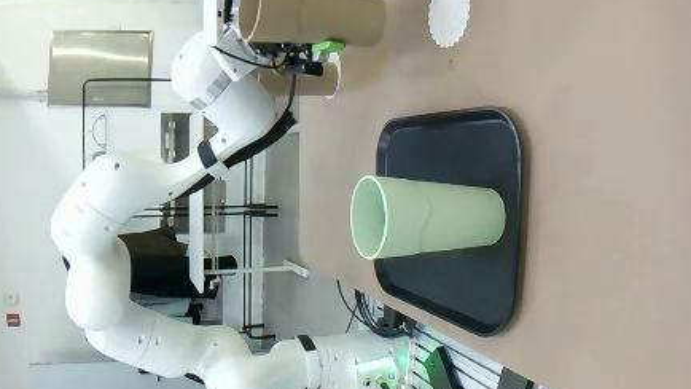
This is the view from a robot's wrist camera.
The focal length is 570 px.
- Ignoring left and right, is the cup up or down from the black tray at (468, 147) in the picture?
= down
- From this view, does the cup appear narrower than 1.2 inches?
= No.
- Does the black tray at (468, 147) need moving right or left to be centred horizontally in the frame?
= left
